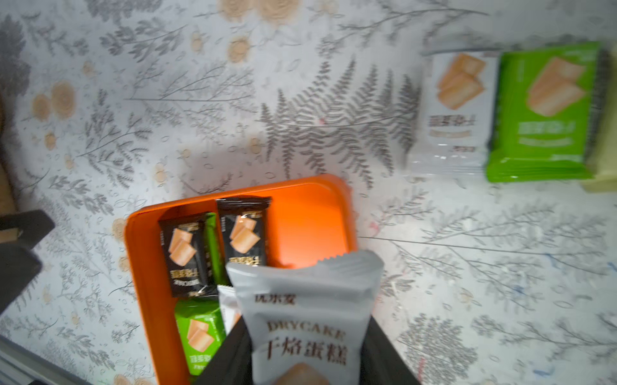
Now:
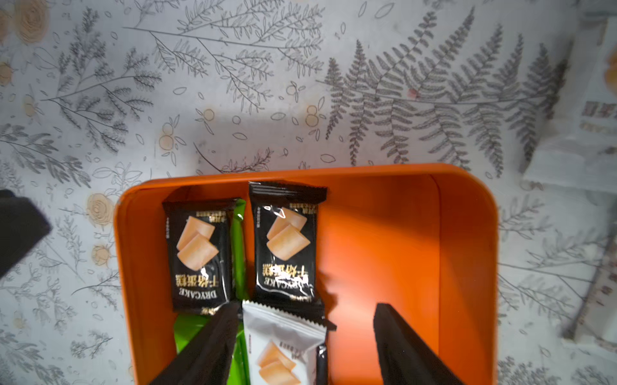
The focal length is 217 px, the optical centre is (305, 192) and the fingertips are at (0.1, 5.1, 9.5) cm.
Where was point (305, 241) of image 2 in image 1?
[256, 238]
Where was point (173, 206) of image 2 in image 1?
[165, 222]
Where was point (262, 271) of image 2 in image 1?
[229, 263]
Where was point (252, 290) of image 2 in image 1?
[228, 278]
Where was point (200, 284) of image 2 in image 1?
[187, 275]
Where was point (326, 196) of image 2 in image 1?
[270, 203]
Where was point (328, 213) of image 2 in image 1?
[275, 215]
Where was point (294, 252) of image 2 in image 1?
[249, 246]
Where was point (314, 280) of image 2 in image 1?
[265, 265]
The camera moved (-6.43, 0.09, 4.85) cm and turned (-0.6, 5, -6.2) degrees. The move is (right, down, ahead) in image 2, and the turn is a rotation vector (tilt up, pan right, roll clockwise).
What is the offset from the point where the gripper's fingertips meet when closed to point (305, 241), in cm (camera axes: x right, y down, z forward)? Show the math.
Match in image 1: (256, 238)
Lens distortion: small
Without the rotation = (256, 238) rotated by (0.6, -5, 6.2) degrees = (231, 230)
Disparity in x = 231 - 305 = -74 px
Pixels from centre = 231 - 305 = -74 px
Depth = (focal length · move right - pixels from centre · move ahead) / disparity = (217 · (-6.43) - (-74) · 4.85) / (-74) = (-1395.31 - (-358.9)) / (-74) = -1036.41 / (-74) = 14.0 cm
Right of the camera ≈ 0.0 cm
Down from the camera ≈ 3.0 cm
Offset = (right, down, depth) - fingertips = (0.0, 3.0, 14.0) - (0.1, 5.1, 9.5) = (-0.1, -2.1, 4.5) cm
Between the fingers? no
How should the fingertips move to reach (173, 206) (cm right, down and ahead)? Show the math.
Match in image 1: (165, 222)
Lens distortion: small
Without the rotation = (165, 222) rotated by (0.6, -5, 6.2) degrees = (134, 204)
Disparity in x = 134 - 173 = -39 px
Pixels from centre = 134 - 305 = -171 px
Depth = (focal length · move right - pixels from centre · move ahead) / disparity = (217 · (-6.43) - (-171) · 4.85) / (-39) = (-1395.31 - (-829.35)) / (-39) = -565.96 / (-39) = 14.5 cm
Right of the camera = (x - centre x) · depth / focal length = (173 - 305) · 14.5 / 217 = -8.8 cm
Down from the camera = (y - centre y) · depth / focal length = (206 - 192) · 14.5 / 217 = 0.9 cm
Offset = (right, down, depth) - fingertips = (-8.8, 0.9, 14.5) - (0.1, 5.1, 9.5) = (-8.9, -4.2, 5.0) cm
Between the fingers? no
